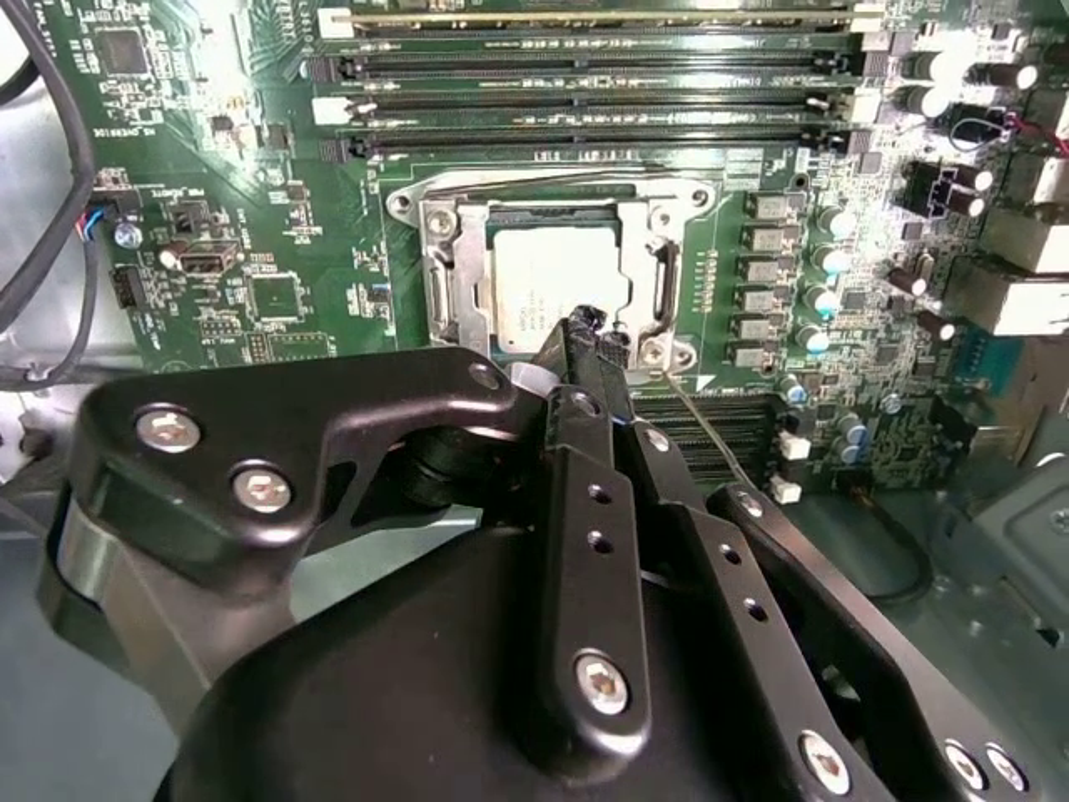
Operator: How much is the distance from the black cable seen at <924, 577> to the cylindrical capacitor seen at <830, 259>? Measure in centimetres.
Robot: 11cm
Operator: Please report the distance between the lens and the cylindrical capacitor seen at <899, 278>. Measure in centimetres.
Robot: 22cm
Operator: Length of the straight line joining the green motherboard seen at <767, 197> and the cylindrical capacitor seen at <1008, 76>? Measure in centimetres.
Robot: 7cm
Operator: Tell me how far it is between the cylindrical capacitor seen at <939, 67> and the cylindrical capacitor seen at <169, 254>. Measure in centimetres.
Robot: 23cm
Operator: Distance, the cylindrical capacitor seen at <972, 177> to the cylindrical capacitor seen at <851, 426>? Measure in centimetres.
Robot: 9cm
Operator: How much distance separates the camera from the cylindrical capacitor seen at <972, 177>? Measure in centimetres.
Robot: 20cm
